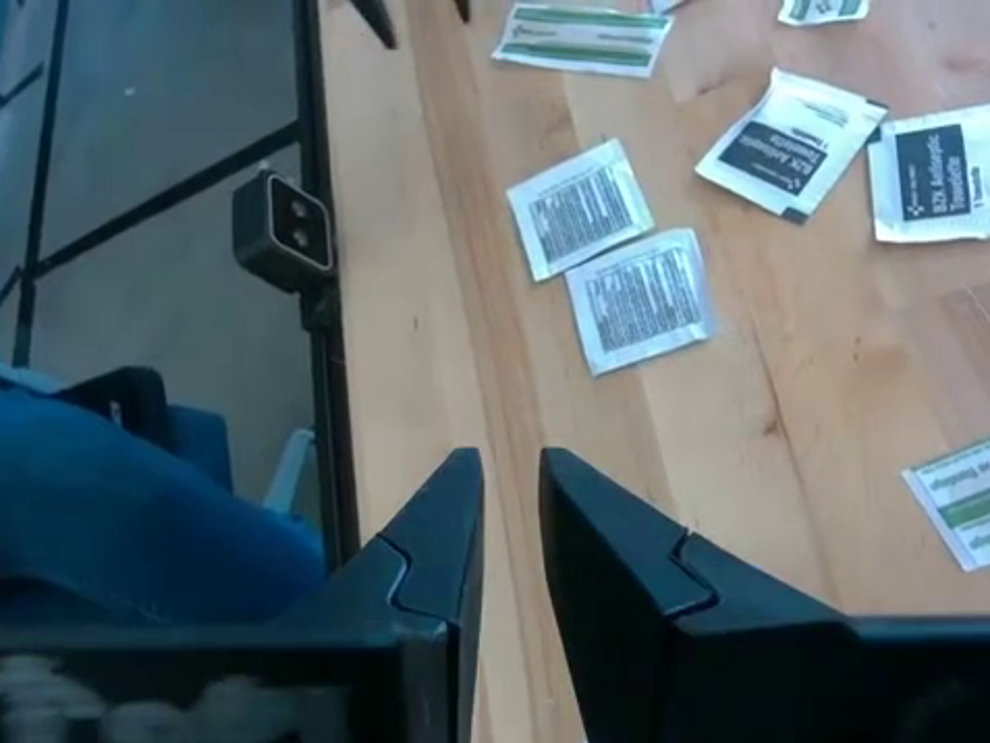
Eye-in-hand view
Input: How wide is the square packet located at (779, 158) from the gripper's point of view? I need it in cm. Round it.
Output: ~4 cm
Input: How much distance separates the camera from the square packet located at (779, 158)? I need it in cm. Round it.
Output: ~27 cm
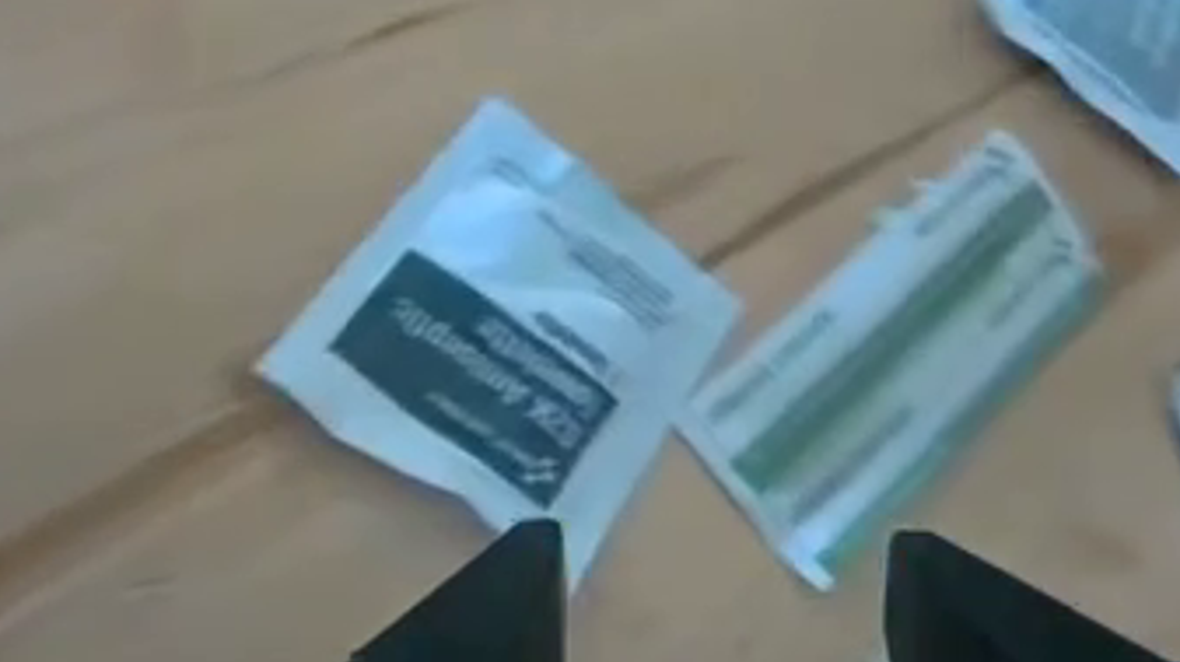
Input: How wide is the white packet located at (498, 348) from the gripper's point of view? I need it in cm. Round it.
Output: ~5 cm
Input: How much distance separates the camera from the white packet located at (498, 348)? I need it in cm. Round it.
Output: ~16 cm
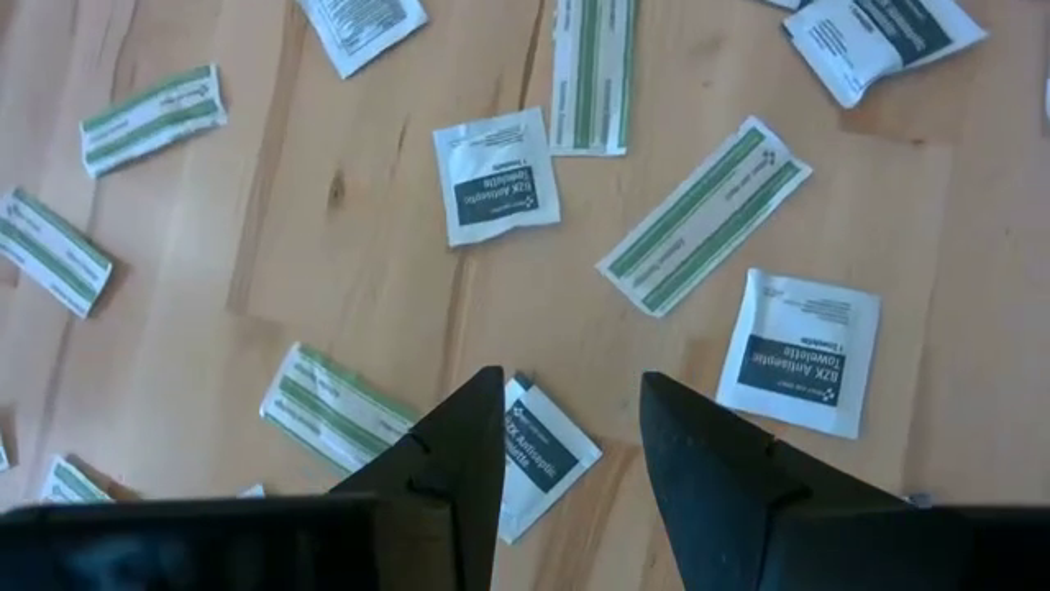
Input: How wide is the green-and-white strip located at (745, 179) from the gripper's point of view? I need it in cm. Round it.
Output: ~3 cm
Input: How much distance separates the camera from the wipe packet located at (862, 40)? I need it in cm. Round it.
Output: ~21 cm
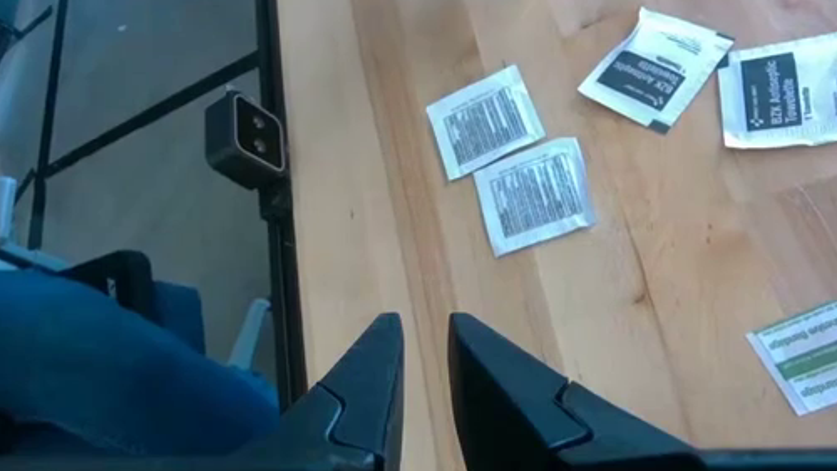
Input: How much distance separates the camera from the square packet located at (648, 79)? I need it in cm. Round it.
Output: ~27 cm
